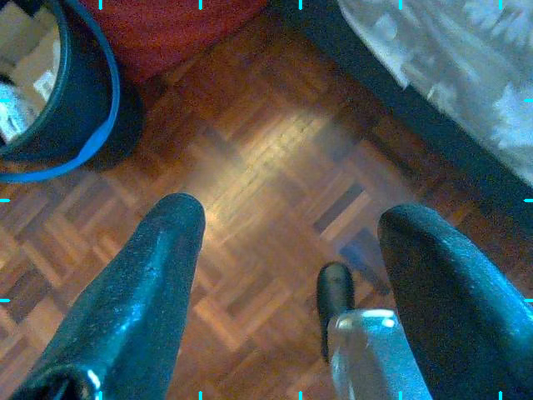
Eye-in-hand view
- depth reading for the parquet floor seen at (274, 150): 0.693 m
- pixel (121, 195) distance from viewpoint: 0.729 m
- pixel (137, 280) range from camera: 0.059 m
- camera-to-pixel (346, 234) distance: 0.664 m
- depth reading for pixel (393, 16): 0.408 m
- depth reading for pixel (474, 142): 0.486 m
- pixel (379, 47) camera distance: 0.472 m
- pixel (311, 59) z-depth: 0.690 m
